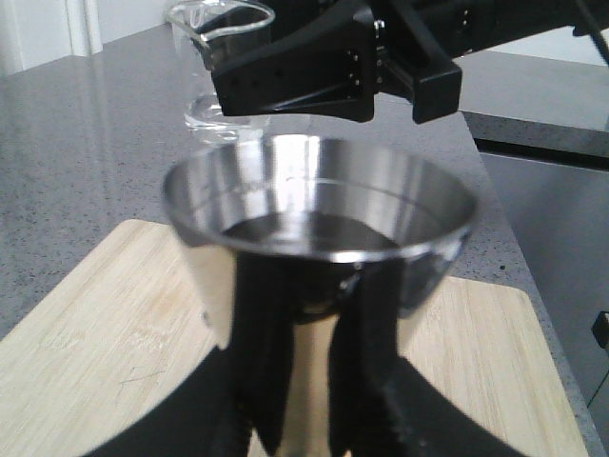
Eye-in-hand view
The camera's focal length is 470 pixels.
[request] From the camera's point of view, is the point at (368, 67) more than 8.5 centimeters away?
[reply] Yes
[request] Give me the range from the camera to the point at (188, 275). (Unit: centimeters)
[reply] About 28.6 centimeters
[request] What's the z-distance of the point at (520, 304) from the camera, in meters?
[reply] About 0.296 meters
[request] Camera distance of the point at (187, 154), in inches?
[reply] About 18.9 inches
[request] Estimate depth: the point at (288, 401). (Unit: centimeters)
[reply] About 8.3 centimeters
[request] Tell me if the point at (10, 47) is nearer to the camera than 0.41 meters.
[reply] No
